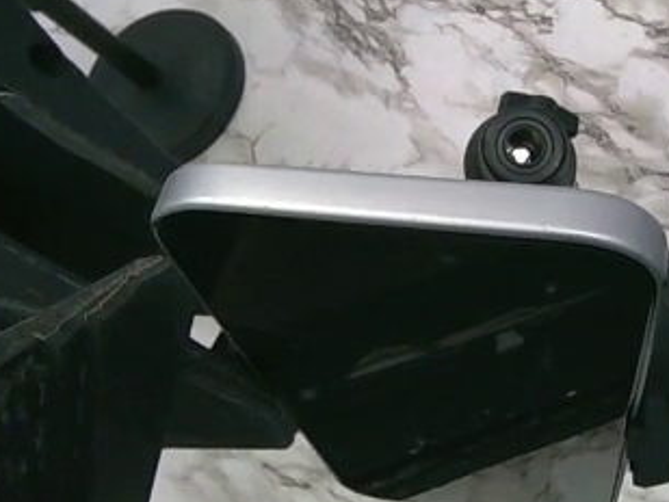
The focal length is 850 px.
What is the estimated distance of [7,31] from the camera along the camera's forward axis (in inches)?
6.74

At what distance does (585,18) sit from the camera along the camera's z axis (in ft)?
1.50

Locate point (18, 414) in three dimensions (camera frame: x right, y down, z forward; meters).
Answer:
(-0.035, 0.018, 0.102)

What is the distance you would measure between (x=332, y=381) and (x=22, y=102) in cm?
7.9

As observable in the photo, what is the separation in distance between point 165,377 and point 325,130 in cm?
37.3

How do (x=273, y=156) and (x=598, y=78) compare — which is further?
(x=273, y=156)

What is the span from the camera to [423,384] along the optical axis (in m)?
0.16

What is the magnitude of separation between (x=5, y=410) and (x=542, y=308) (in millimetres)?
76

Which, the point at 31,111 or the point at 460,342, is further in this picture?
the point at 31,111

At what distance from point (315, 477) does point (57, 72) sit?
12.46 inches

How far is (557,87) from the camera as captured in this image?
45.3 centimetres

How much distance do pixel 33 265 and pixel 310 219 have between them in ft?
0.19

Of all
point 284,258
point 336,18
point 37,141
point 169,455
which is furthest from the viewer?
point 336,18

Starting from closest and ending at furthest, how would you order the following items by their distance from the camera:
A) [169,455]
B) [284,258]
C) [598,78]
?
[284,258], [598,78], [169,455]

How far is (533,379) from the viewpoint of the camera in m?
0.15

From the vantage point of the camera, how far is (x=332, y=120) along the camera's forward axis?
0.51m

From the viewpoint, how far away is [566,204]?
0.12m

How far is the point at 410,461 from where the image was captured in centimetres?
18.6

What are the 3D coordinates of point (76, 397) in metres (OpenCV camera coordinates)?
(-0.032, 0.018, 0.116)

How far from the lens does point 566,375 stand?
15.1 cm

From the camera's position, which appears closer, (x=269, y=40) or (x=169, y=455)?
(x=169, y=455)

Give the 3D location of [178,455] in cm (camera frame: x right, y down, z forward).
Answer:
(-8.2, 10.9, 48.7)

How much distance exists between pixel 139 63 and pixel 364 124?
145mm
